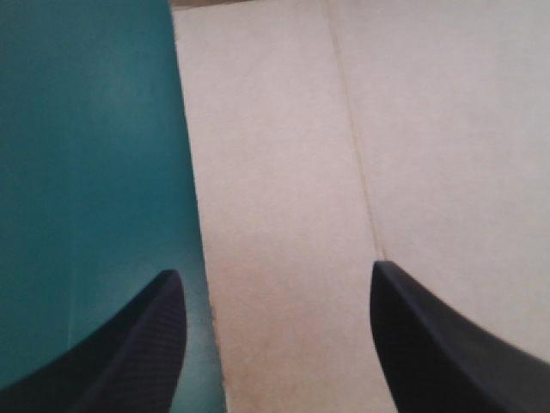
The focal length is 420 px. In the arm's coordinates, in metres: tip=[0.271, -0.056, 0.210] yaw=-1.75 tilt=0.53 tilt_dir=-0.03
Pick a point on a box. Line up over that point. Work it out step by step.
Box: pixel (284, 215)
Where the gripper would land: (295, 273)
Offset right in the picture ≈ -0.005 m
Offset up in the picture ≈ 0.035 m
Picture right, in the arm's axes = (cos(yaw), sin(yaw)) = (cos(-1.75), sin(-1.75)) = (-0.178, -0.984)
Picture up, in the arm's axes = (-sin(yaw), cos(yaw)) = (0.984, -0.178)
Move = offset right × picture right + offset up × picture up = -0.005 × (-0.178, -0.984) + 0.035 × (0.984, -0.178) = (0.035, -0.001) m
Goal = tip + move = (0.271, -0.056) + (0.035, -0.001) = (0.306, -0.057) m
Distance to move = √(0.035² + (-0.001)²) = 0.035 m
Already lined up (within 0.02 m)? 0.035 ≥ 0.02, so no
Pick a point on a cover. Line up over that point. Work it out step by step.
Cover: pixel (85, 155)
Where the gripper would land: (295, 273)
Offset right in the picture ≈ -0.141 m
Offset up in the picture ≈ 0.082 m
Picture right, in the arm's axes = (cos(yaw), sin(yaw)) = (cos(-1.75), sin(-1.75)) = (-0.178, -0.984)
Picture up, in the arm's axes = (-sin(yaw), cos(yaw)) = (0.984, -0.178)
Move = offset right × picture right + offset up × picture up = -0.141 × (-0.178, -0.984) + 0.082 × (0.984, -0.178) = (0.106, 0.124) m
Goal = tip + move = (0.271, -0.056) + (0.106, 0.124) = (0.377, 0.068) m
Distance to move = √(0.106² + 0.124²) = 0.163 m
Already lined up (within 0.02 m)? 0.163 ≥ 0.02, so no
